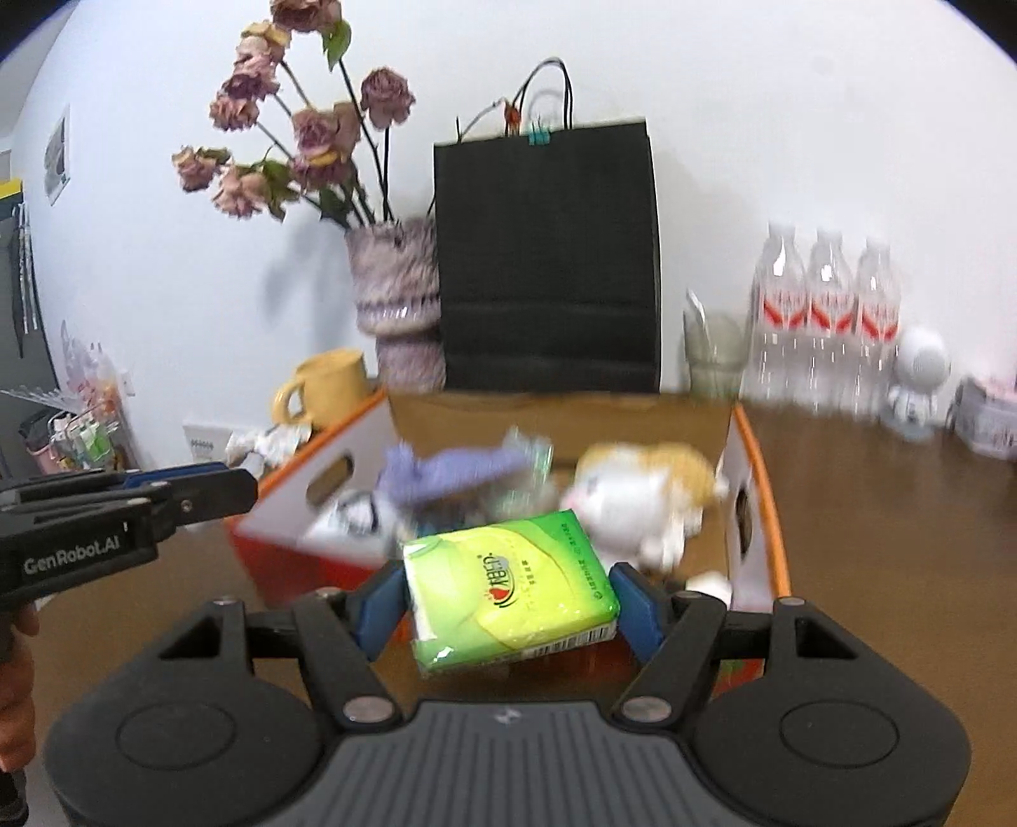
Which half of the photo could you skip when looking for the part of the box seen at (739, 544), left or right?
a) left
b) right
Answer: a
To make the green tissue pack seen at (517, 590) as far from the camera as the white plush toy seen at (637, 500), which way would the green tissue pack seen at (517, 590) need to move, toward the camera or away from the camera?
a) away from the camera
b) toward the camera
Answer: a
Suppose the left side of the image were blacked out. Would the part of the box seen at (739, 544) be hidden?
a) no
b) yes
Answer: a
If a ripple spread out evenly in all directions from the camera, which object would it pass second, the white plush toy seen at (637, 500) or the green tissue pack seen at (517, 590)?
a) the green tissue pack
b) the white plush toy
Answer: b
